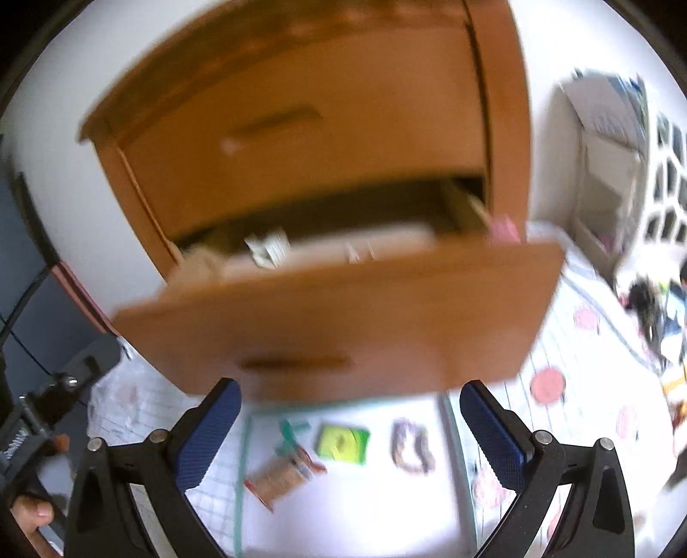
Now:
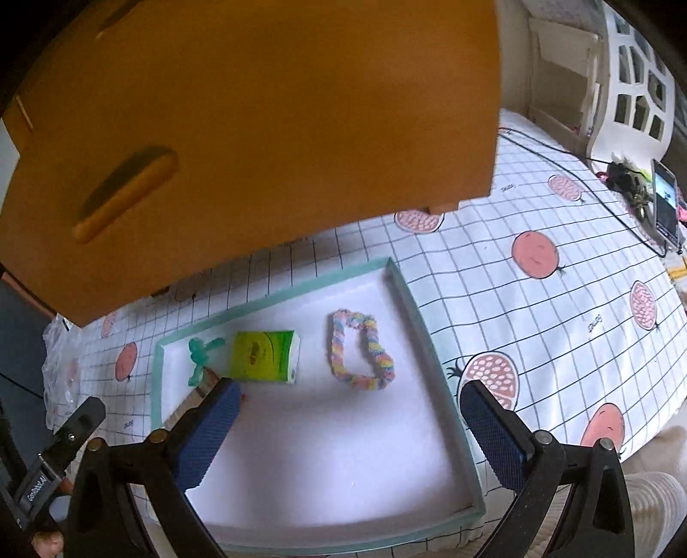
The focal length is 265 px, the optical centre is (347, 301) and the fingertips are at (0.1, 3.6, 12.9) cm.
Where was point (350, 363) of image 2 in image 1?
[407, 457]
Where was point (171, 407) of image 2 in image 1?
[256, 465]
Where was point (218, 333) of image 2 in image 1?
[305, 419]
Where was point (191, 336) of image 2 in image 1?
[281, 416]
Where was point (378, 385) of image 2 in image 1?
[423, 473]
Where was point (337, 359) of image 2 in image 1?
[399, 453]
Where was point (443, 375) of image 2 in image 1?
[465, 469]
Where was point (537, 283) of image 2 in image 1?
[542, 408]
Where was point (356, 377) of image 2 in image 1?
[409, 466]
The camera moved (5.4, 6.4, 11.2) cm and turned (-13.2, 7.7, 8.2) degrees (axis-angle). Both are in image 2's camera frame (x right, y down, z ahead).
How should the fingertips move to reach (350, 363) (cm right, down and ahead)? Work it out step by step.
In image 1: (407, 457)
Lens distortion: too large to triangulate
Depth ≈ 23.0 cm
Right of the camera = (x − centre x) × depth ÷ focal length = (350 − 347) × 23.0 ÷ 265 = 0.3 cm
Down from the camera = (y − centre y) × depth ÷ focal length = (363 − 301) × 23.0 ÷ 265 = 5.4 cm
From the fingertips = (right, down, depth) − fingertips = (0.3, 5.4, 23.0) − (0.1, 3.6, 12.9) = (0.2, 1.8, 10.1) cm
Between the fingers? no
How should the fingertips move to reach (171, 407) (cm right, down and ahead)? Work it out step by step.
In image 1: (256, 465)
Lens distortion: too large to triangulate
Depth ≈ 24.6 cm
Right of the camera ≈ -21.0 cm
Down from the camera ≈ 12.7 cm
From the fingertips = (right, down, depth) − fingertips = (-21.0, 12.7, 24.6) − (0.1, 3.6, 12.9) = (-21.1, 9.1, 11.7) cm
Between the fingers? no
